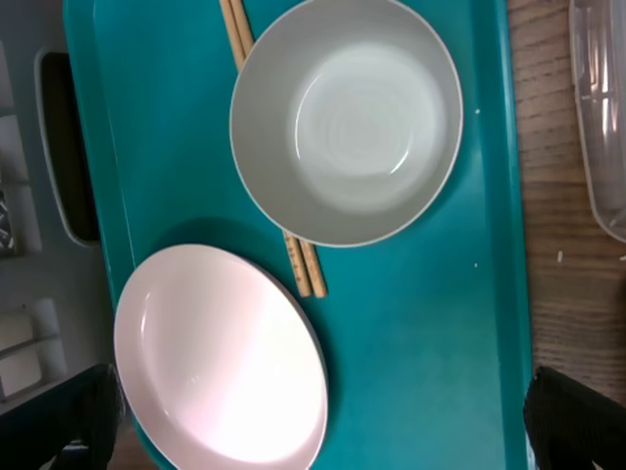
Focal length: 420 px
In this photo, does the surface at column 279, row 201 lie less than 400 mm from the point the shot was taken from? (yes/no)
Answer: Yes.
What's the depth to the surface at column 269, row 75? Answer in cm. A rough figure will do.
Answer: ~23 cm.
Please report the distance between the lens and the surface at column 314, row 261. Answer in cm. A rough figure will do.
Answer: ~27 cm.
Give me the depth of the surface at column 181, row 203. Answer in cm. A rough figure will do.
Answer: ~31 cm.
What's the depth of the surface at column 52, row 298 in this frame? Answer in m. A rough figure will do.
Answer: ~0.33 m.
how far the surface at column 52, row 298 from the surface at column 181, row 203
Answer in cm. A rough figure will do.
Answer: ~13 cm.
